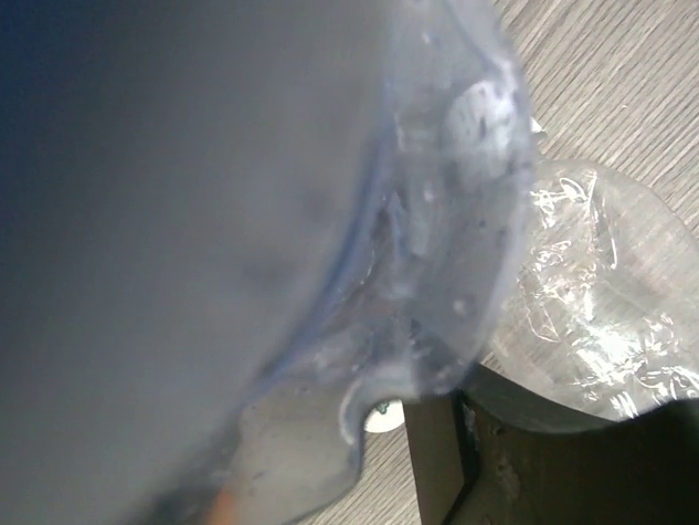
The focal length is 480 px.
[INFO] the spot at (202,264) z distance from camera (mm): 196
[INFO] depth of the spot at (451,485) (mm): 80
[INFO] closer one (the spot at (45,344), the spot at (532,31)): spot at (532,31)
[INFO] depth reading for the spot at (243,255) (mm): 195
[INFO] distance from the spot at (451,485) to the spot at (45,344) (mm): 184
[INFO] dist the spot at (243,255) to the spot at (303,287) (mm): 29
